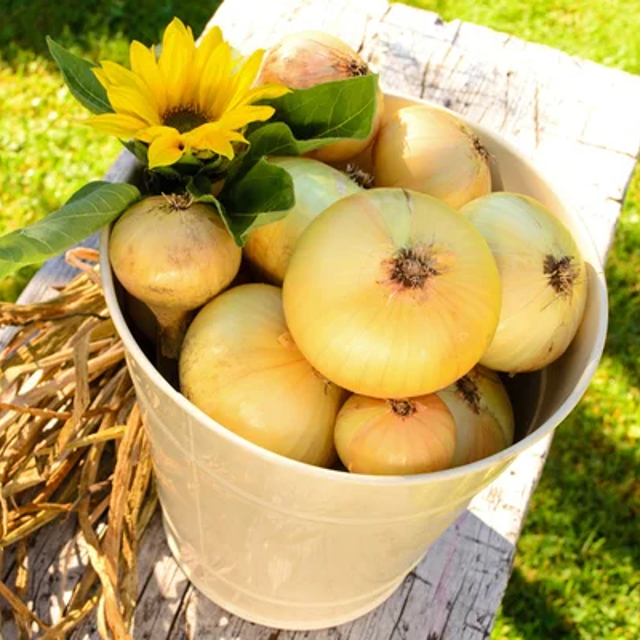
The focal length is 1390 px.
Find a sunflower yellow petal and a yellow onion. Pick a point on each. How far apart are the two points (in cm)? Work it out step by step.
Sunflower yellow petal: pixel (176, 60), depth ≈ 64.0 cm
Yellow onion: pixel (392, 293), depth ≈ 58.1 cm
Gap across the image ≈ 14.3 cm
Depth gap = 64.0 - 58.1 = 5.9 cm
Distance = √(gap across the image² + depth gap²) = √(14.3² + 5.9²) = 15.5 cm
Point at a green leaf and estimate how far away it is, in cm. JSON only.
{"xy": [58, 228], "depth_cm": 60.6}
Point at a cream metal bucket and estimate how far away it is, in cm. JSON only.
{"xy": [317, 511], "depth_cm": 62.1}
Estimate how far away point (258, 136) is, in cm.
66.2
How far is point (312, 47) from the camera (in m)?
0.696
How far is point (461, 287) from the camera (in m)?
0.587
